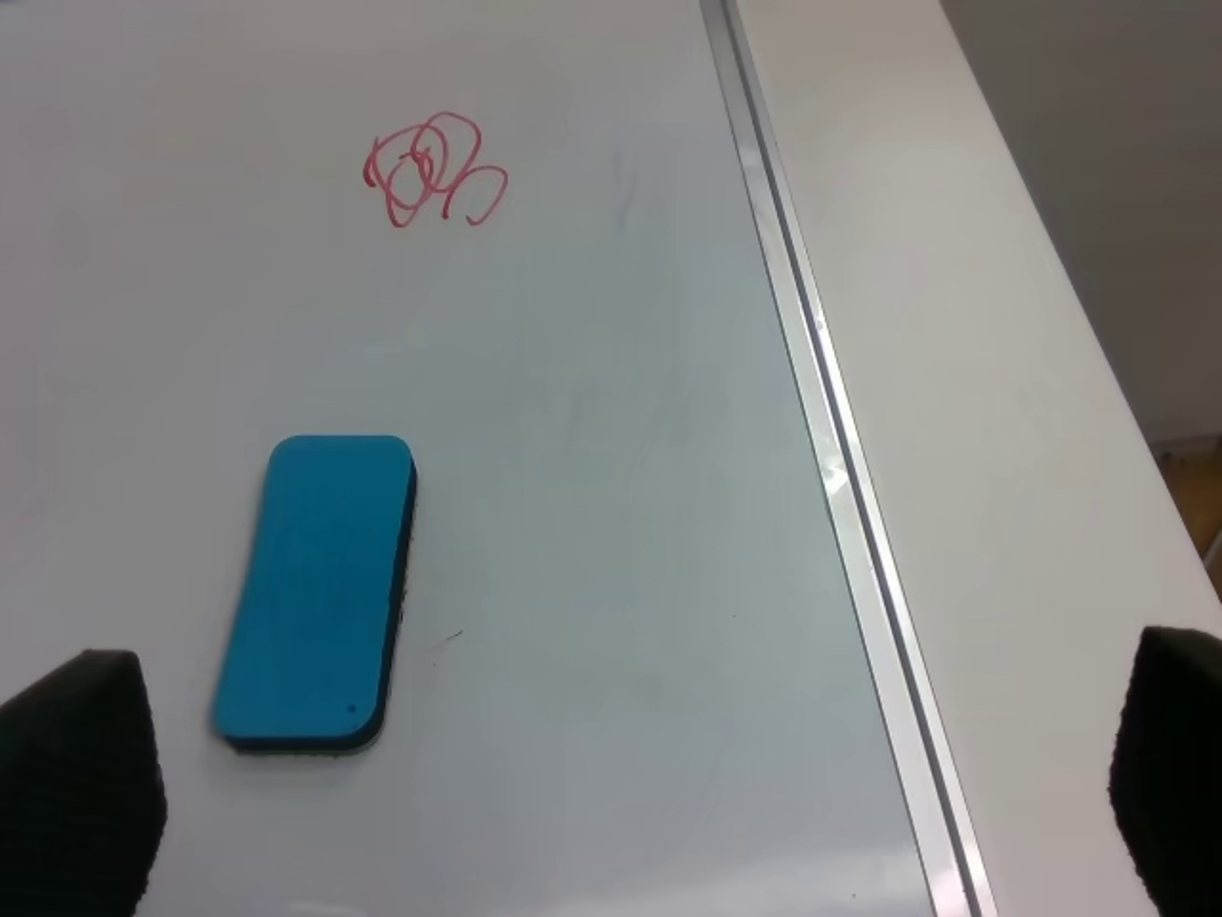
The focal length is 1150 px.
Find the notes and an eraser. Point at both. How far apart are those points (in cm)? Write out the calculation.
Notes: at (434, 172), depth ≈ 57.3 cm
Eraser: at (316, 593), depth ≈ 40.6 cm
Offset in the image plane ≈ 19.1 cm
Depth offset = 57.3 - 40.6 = 16.7 cm
Distance = √(offset in the image plane² + depth offset²) = √(19.1² + 16.7²) = 25.4 cm
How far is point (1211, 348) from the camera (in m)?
1.25
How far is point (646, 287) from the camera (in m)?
0.52
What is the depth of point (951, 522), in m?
0.44
